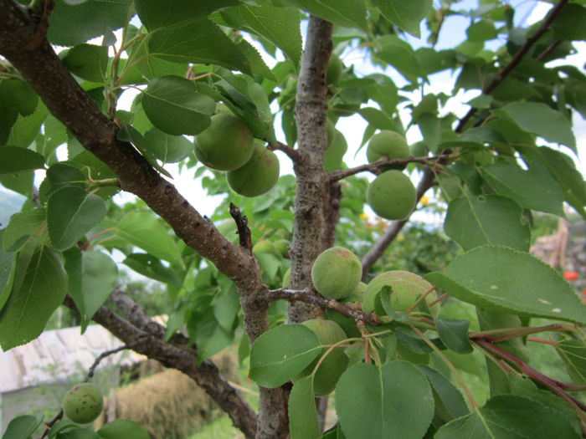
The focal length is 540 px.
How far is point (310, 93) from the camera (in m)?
0.44
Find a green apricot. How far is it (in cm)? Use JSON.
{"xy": [331, 359], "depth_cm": 33.5}
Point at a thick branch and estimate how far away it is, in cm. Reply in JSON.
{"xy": [309, 159], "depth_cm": 42.8}
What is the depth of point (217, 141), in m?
0.34
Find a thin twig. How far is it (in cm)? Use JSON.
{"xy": [384, 163], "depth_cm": 46.2}
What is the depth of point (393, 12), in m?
0.26
